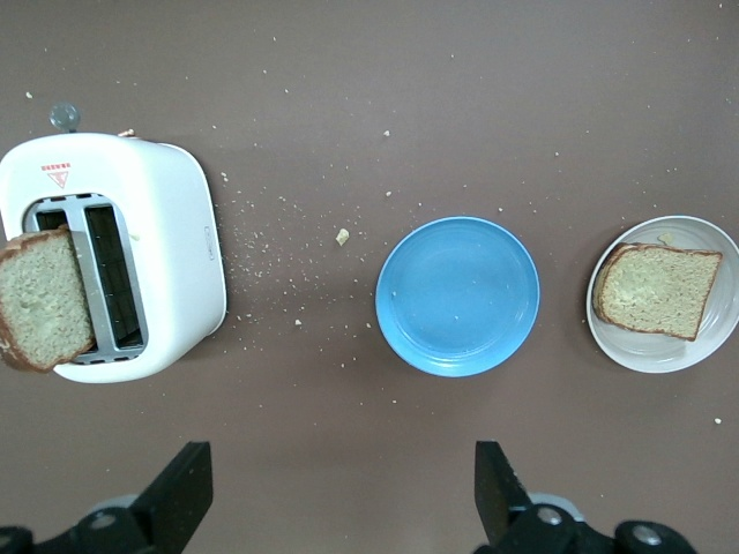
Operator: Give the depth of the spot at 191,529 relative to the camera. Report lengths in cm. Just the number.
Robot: 13.3
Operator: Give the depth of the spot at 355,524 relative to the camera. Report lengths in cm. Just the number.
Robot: 62.2
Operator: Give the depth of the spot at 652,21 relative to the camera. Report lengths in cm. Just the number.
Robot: 50.3
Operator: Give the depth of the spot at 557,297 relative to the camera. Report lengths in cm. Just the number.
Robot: 56.4
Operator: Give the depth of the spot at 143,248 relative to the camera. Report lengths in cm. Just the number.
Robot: 38.0
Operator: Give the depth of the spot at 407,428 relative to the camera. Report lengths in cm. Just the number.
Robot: 59.5
